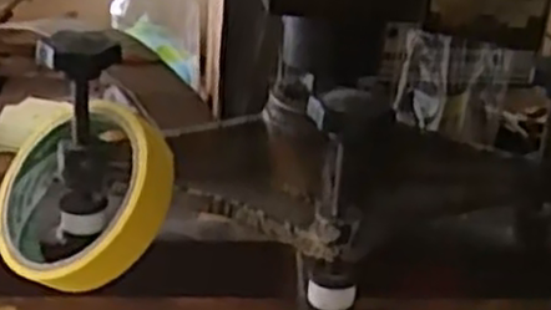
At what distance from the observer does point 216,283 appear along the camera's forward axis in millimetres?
558

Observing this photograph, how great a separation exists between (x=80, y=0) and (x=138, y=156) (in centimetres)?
47.5

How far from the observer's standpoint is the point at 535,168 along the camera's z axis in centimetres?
45.3

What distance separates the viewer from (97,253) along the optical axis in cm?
38.8

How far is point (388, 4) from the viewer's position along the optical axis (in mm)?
390

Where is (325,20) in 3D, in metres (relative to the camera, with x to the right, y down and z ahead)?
(0.023, -0.062, 0.394)

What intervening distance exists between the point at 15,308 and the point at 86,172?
9.3cm

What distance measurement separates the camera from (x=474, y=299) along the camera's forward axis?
1.568 ft

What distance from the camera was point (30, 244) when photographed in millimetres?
433

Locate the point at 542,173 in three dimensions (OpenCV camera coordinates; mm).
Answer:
(145, 10, 453)

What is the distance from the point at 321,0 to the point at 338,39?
21 mm

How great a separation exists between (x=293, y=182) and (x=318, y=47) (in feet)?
0.216

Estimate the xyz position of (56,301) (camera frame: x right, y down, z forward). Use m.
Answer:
(-0.115, 0.078, 0.471)

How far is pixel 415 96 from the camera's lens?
0.681m

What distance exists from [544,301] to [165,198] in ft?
0.757

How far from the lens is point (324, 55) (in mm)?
404

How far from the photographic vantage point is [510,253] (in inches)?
18.35
